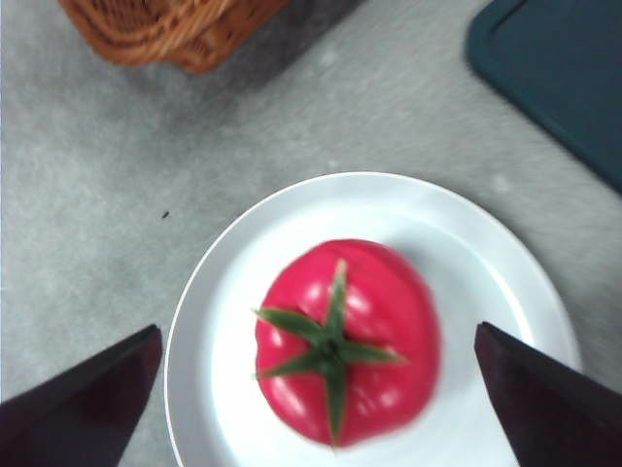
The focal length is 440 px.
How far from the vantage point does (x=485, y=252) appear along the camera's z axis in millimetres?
206

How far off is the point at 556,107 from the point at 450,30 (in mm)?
75

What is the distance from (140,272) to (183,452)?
0.10 metres

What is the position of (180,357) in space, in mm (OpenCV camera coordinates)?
(-70, 63, 221)

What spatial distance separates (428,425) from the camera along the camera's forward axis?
199 mm

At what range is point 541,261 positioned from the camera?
0.21 m

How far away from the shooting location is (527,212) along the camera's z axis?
0.22m

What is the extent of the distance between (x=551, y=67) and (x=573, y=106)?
2.5cm

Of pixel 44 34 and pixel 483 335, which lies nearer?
pixel 483 335

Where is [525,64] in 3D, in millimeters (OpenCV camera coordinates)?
(108, -88, 231)

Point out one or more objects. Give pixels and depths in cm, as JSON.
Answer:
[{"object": "white plate", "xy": [209, 322], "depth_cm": 23.0}]

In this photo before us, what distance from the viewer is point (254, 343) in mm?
226

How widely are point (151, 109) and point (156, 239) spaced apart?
8.9cm

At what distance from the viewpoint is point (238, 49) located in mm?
283

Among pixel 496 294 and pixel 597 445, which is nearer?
pixel 597 445

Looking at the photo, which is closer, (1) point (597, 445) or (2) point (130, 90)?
(1) point (597, 445)

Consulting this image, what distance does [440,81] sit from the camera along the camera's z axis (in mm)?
244

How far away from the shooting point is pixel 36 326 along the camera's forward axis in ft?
0.86
